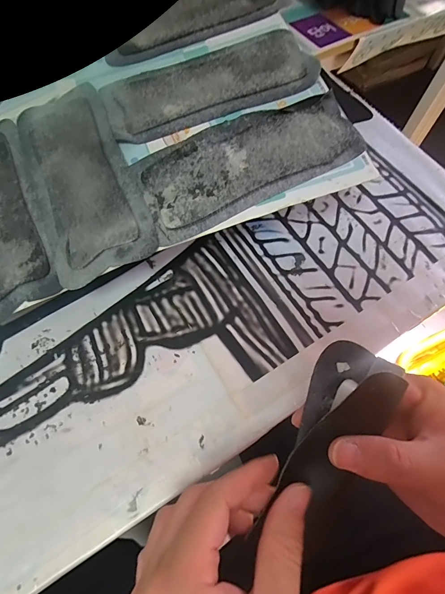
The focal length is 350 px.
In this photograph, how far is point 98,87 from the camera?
0.39 metres

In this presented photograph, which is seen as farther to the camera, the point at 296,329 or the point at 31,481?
the point at 296,329

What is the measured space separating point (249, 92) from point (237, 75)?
2.8 cm

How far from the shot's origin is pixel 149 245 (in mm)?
305

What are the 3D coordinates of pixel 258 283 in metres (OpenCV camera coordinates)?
(0.038, -0.014, 0.361)

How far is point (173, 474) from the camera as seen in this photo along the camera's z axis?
0.28 meters

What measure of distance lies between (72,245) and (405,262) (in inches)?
13.57

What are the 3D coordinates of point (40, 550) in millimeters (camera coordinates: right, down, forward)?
(-134, 187, 255)

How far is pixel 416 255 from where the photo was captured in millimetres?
386

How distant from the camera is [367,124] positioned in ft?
1.58

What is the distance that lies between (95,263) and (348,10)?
69.4 cm

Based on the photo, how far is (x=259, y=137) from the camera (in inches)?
13.36

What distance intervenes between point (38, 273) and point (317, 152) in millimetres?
287

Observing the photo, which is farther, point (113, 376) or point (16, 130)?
point (16, 130)

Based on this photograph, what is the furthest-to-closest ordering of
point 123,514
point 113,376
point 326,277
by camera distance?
1. point 326,277
2. point 113,376
3. point 123,514

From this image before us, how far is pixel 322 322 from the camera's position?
0.34 meters

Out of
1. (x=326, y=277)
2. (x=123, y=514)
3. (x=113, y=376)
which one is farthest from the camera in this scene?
(x=326, y=277)

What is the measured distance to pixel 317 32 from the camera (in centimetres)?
61.5

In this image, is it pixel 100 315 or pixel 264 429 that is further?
pixel 100 315

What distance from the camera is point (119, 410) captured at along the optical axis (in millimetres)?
298

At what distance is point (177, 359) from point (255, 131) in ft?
0.78

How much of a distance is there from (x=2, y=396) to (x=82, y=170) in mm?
224

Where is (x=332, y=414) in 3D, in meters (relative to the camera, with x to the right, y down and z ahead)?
(0.060, 0.063, 0.186)
